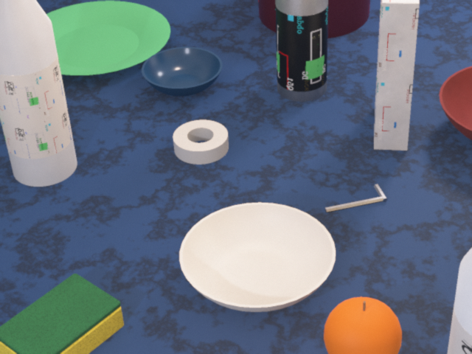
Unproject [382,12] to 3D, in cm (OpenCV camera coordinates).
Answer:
(15.8, -17.7, 100.5)

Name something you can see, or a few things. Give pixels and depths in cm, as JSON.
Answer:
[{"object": "bowl", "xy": [257, 257], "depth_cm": 96.8}]

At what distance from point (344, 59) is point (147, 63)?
272 mm

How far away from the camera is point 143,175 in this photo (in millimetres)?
1094

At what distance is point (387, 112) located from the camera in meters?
1.081

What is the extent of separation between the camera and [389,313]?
2.695 feet

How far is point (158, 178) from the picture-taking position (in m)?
1.088

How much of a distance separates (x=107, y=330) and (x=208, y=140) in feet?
1.096

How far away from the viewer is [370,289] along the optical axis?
0.928 meters

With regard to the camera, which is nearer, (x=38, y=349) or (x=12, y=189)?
(x=38, y=349)

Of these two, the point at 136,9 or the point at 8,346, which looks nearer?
the point at 8,346

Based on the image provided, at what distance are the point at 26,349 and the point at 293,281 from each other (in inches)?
10.60

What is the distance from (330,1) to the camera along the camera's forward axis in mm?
1298

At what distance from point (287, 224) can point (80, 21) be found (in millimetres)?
576

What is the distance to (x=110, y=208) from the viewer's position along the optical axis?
3.440ft

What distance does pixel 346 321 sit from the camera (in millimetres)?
813

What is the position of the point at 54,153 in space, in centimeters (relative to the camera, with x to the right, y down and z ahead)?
(-20.8, -2.7, 106.6)

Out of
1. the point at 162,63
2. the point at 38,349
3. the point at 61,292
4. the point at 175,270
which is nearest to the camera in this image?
the point at 38,349
